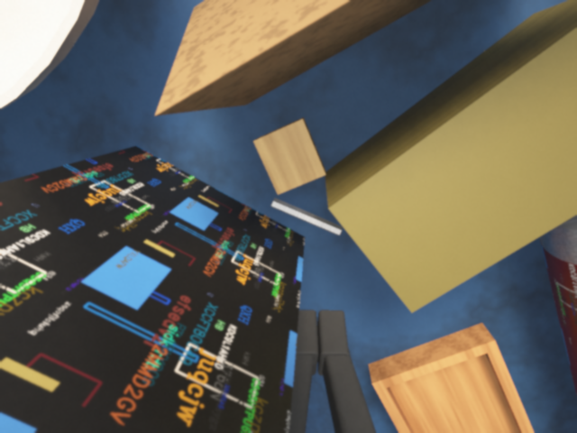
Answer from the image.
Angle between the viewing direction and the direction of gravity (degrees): 19
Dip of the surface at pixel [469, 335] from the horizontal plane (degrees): 90
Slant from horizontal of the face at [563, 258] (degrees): 77
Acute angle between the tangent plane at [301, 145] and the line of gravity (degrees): 90
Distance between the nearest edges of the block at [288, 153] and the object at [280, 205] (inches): 0.2
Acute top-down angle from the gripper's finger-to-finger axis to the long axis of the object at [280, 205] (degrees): 22
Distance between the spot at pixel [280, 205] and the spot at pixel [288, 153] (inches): 1.1
